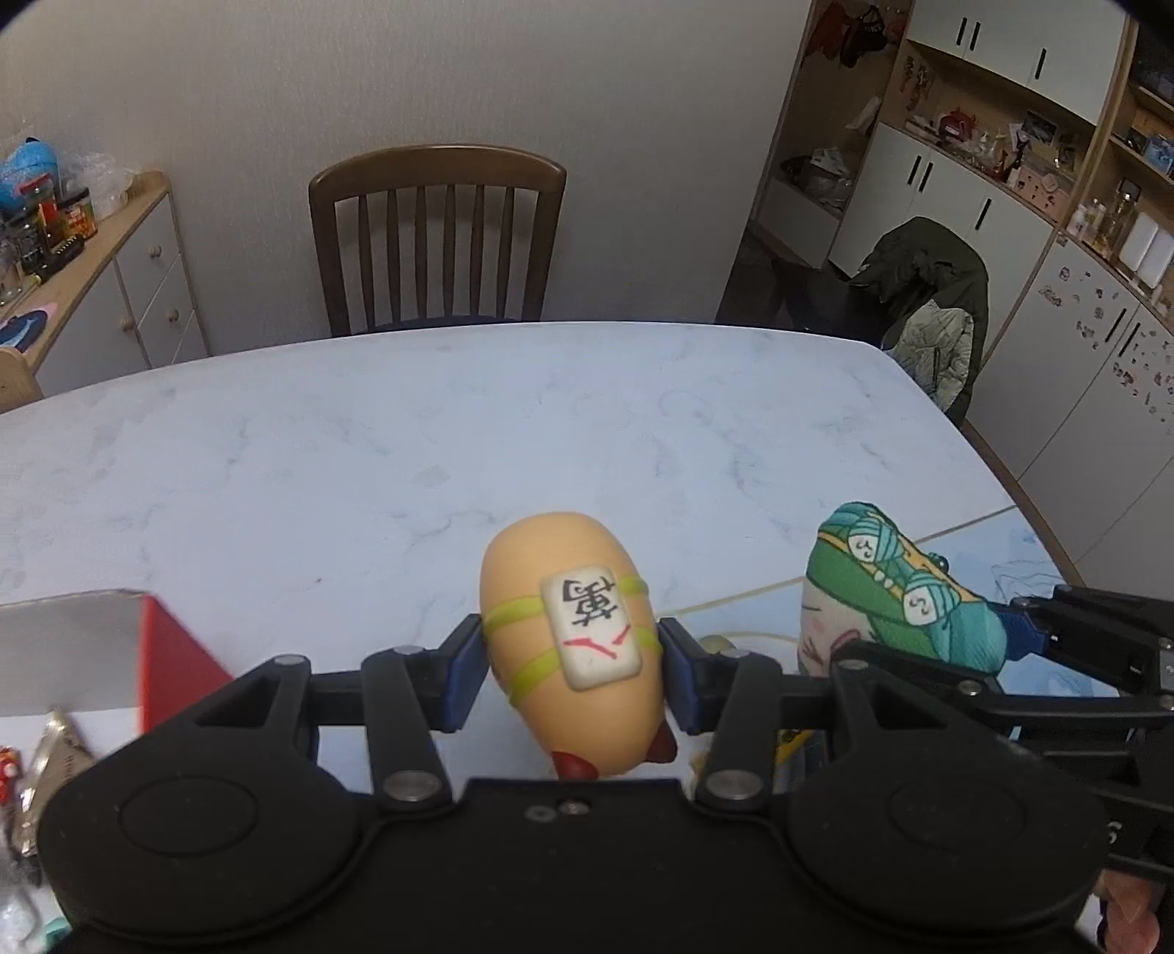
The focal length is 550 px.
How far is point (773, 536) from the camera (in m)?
0.368
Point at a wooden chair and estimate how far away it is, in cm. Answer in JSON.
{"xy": [440, 235], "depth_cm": 91.7}
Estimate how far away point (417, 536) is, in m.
0.324
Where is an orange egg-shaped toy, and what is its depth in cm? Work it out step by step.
Location: (569, 624)
Edges: (491, 663), (655, 628)
Size in pixels = sqrt((655 - 491)^2 + (663 - 628)^2) = 168 px
True size ≈ 4.3 cm
Depth = focal length * true size / size in pixels = 550 * 4.3 / 168 = 14.1 cm
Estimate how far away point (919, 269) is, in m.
1.208
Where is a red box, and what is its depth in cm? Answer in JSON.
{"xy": [169, 660], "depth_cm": 16.0}
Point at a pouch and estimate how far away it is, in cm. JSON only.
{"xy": [880, 594], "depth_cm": 15.2}
